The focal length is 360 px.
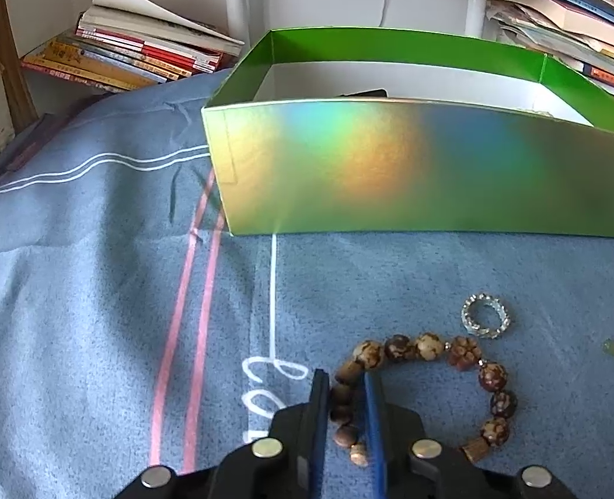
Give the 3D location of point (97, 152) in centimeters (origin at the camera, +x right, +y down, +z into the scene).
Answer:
(-19.9, -9.6, 29.0)

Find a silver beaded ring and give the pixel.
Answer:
(486, 316)

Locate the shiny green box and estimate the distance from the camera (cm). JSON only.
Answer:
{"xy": [431, 170], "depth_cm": 15.3}

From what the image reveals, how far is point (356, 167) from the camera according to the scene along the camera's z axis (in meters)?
0.15

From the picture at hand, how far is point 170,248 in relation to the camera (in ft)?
0.62

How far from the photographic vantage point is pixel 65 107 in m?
0.42

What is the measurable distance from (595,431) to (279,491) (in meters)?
0.13

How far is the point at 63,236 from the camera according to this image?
210mm

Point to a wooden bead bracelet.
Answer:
(494, 377)

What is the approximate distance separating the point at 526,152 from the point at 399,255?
0.08 metres

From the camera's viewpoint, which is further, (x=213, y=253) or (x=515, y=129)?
(x=213, y=253)

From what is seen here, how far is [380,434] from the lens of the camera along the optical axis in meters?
0.08

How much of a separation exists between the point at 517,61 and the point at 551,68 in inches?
1.40

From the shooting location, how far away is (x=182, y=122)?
0.31 meters

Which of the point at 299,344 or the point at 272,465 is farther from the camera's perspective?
the point at 299,344

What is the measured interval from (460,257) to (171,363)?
14.2 cm

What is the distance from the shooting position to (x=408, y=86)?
12.03 inches

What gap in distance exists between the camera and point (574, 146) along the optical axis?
132 mm

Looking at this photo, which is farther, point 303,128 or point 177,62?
point 177,62

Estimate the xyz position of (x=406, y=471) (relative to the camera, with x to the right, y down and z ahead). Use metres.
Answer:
(0.021, 0.049, 0.067)
